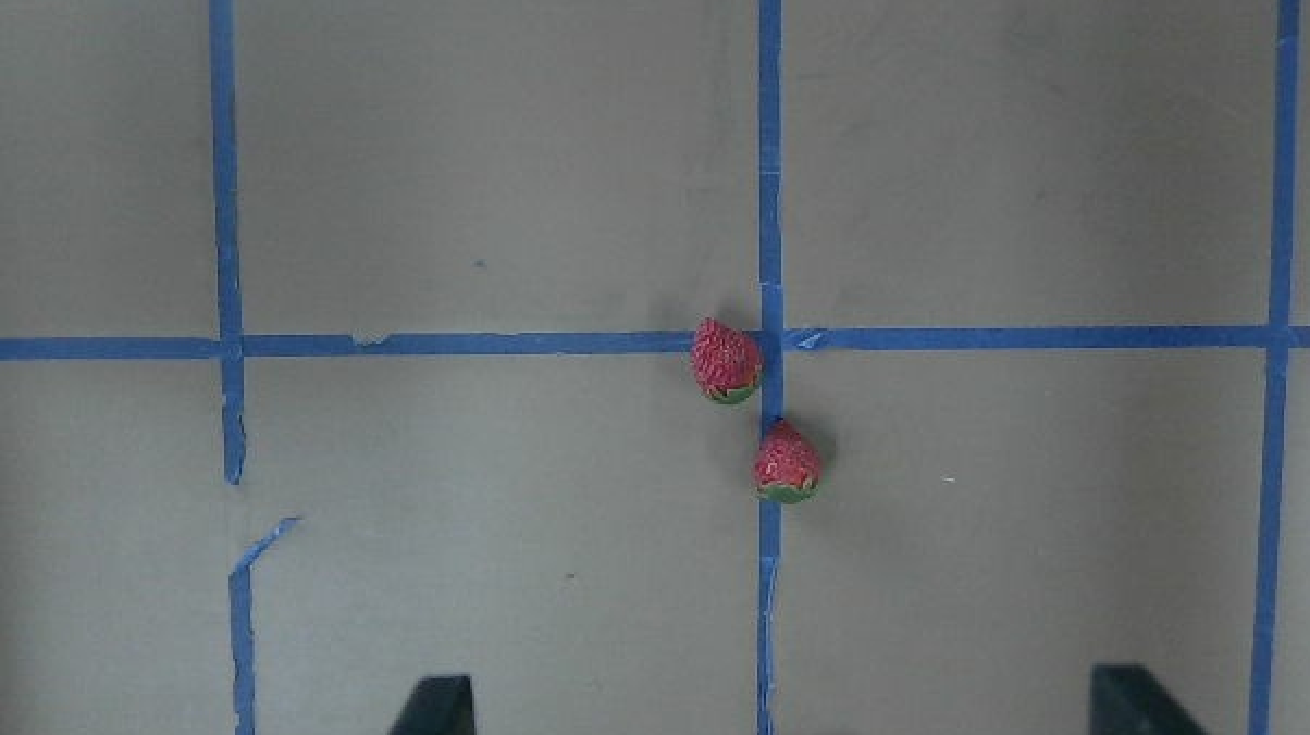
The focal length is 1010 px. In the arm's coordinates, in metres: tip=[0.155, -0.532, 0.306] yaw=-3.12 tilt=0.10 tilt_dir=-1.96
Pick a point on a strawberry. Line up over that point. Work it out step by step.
Strawberry: at (727, 362)
Going straight down, the gripper lands at: (708, 450)
Error right in the image ≈ 0.008 m
Error up in the image ≈ 0.041 m
Image right, in the arm's axes = (cos(yaw), sin(yaw)) = (cos(-3.12), sin(-3.12)) = (-1.000, -0.022)
Image up, in the arm's axes = (-sin(yaw), cos(yaw)) = (0.022, -1.000)
Move = error right × image right + error up × image up = 0.008 × (-1.000, -0.022) + 0.041 × (0.022, -1.000) = (-0.007, -0.041) m
Goal = tip + move = (0.155, -0.532) + (-0.007, -0.041) = (0.148, -0.573) m
Length of the move = √((-0.007)² + (-0.041)²) = 0.042 m
Lined up already (within 0.02 m)? 0.042 ≥ 0.02, so no
